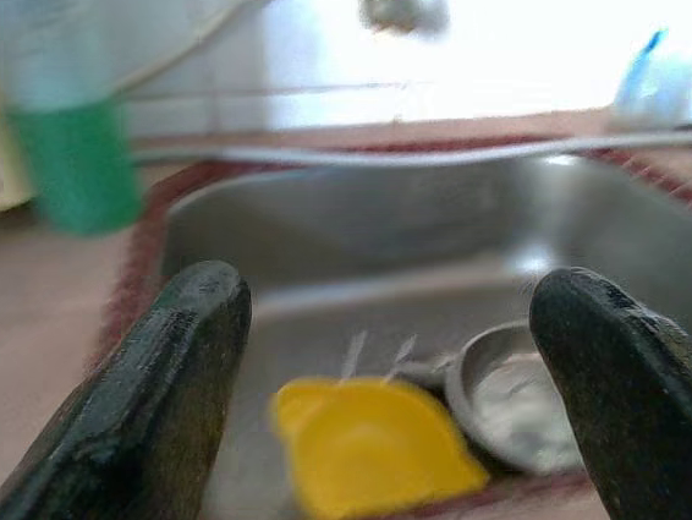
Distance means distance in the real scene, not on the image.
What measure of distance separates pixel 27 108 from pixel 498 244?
42.3cm

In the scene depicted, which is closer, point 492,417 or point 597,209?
point 492,417

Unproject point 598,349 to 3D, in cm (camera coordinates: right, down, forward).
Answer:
(4.1, 1.5, 7.9)

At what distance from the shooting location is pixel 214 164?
42.3 cm

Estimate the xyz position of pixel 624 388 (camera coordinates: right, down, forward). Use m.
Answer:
(0.042, 0.019, 0.072)

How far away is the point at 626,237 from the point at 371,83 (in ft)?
0.934

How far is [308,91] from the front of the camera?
1.583ft

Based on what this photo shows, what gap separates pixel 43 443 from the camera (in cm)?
5.8

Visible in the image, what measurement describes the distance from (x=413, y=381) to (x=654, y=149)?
1.032 feet

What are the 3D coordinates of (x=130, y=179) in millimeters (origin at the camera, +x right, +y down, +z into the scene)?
(-144, -54, 327)

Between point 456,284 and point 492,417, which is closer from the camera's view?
point 492,417

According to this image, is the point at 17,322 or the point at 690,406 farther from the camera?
the point at 17,322

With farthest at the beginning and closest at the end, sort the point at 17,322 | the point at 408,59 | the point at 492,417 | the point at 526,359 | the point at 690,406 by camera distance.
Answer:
the point at 408,59, the point at 526,359, the point at 492,417, the point at 17,322, the point at 690,406

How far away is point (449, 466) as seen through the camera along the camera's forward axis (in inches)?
11.82

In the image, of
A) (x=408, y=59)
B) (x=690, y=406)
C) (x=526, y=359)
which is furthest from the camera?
(x=408, y=59)

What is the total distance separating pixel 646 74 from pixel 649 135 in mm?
56

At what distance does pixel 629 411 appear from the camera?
7.0 centimetres

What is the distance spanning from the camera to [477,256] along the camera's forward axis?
0.519 m

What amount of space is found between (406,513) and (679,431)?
0.403 feet

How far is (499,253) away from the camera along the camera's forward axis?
52.0cm

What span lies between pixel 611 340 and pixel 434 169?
0.393 metres

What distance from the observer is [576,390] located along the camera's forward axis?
0.085m

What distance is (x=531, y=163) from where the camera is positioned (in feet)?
1.529
